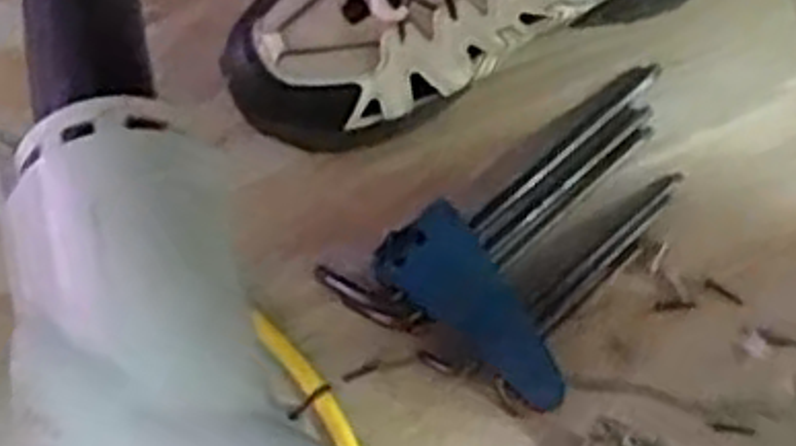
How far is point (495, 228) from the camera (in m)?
0.55
